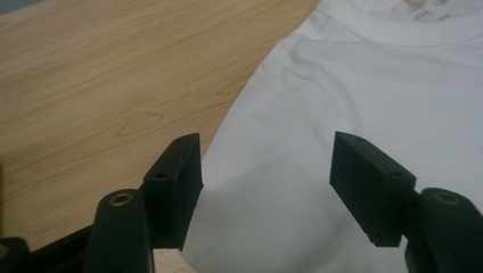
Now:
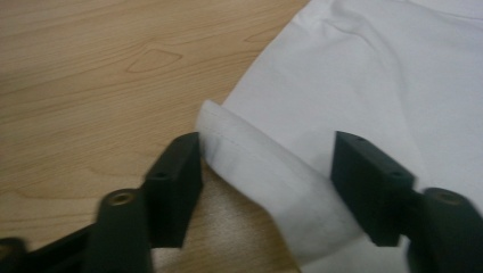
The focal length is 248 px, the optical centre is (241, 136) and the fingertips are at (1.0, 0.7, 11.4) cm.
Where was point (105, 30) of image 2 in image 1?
[99, 98]
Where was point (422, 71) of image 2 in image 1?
[372, 107]
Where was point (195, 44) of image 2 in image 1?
[174, 103]
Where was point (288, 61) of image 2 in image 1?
[255, 110]
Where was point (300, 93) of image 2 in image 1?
[265, 140]
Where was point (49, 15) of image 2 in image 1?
[53, 90]
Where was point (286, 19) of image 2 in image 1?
[252, 68]
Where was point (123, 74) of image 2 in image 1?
[116, 138]
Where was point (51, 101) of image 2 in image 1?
[60, 170]
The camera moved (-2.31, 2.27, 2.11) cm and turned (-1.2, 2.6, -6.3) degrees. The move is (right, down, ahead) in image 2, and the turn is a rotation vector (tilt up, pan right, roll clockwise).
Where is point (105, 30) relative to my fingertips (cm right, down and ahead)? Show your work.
Same point in image 1: (99, 98)
Lens distortion: small
Corrected for the turn = (99, 98) rotated by (1.2, -2.6, 6.3) degrees = (89, 75)
Shift in y = 75 − 30 = 45 px
Pixels from centre = 75 − 136 = -61 px
Depth = (focal length × move down − pixels from centre × move ahead) ÷ shift = (248 × 2.27 − (-61) × 2.11) ÷ 45 = (562.96 − (-128.71)) ÷ 45 = 691.67 ÷ 45 = 15.4 cm
Right of the camera ≈ -8.6 cm
Down from the camera ≈ -6.7 cm
From the fingertips = (right, down, depth) − fingertips = (-8.6, -6.7, 15.4) − (1.0, 0.7, 11.4) = (-9.6, -7.4, 4.0) cm
Would the fingertips close on that exact spot? no
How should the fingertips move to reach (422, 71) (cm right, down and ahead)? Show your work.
Same point in image 1: (372, 107)
Lens distortion: small
Corrected for the turn = (372, 107) rotated by (1.2, -2.6, 6.3) degrees = (361, 116)
Shift in x = 361 − 422 = -61 px
Pixels from centre = 361 − 241 = 120 px
Depth = (focal length × move right − pixels from centre × move ahead) ÷ shift = (248 × (-2.31) − 120 × 2.11) ÷ (-61) = (-572.88 − 253.2) ÷ (-61) = -826.08 ÷ (-61) = 13.5 cm
Right of the camera = (x − centre x) × depth ÷ focal length = (422 − 241) × 13.5 ÷ 248 = 9.9 cm
Down from the camera = (y − centre y) × depth ÷ focal length = (71 − 136) × 13.5 ÷ 248 = -3.5 cm
From the fingertips = (right, down, depth) − fingertips = (9.9, -3.5, 13.5) − (1.0, 0.7, 11.4) = (8.9, -4.2, 2.1) cm
Would the fingertips close on that exact spot? no
